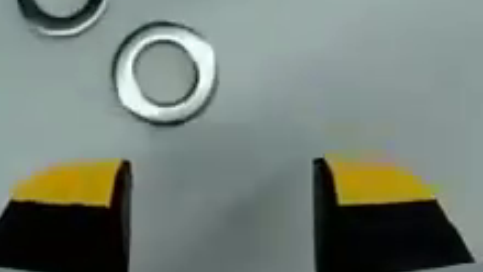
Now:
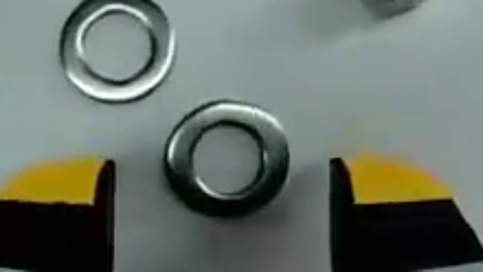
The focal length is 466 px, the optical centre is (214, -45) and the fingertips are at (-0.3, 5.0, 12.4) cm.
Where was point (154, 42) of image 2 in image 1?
out of view
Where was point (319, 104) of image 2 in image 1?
[237, 18]
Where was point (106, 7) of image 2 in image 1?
out of view
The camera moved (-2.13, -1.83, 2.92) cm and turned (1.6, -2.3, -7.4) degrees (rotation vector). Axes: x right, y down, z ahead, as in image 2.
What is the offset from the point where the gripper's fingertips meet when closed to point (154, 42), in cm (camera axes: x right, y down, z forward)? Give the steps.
Match in image 1: out of view, so can't triangulate
Depth ≈ 14.3 cm
Right of the camera = (x - centre x) · depth / focal length = (154 - 214) · 14.3 / 466 = -1.8 cm
Down from the camera = (y - centre y) · depth / focal length = (42 - (-45)) · 14.3 / 466 = 2.7 cm
Offset = (right, down, depth) - fingertips = (-1.8, 2.7, 14.3) - (-0.3, 5.0, 12.4) = (-1.5, -2.3, 1.9) cm
Between the fingers? no
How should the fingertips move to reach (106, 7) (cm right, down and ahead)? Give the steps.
Match in image 1: out of view, so can't triangulate
Depth ≈ 14.6 cm
Right of the camera = (x - centre x) · depth / focal length = (106 - 214) · 14.6 / 466 = -3.4 cm
Down from the camera = (y - centre y) · depth / focal length = (7 - (-45)) · 14.6 / 466 = 1.6 cm
Offset = (right, down, depth) - fingertips = (-3.4, 1.6, 14.6) - (-0.3, 5.0, 12.4) = (-3.1, -3.4, 2.2) cm
Between the fingers? no
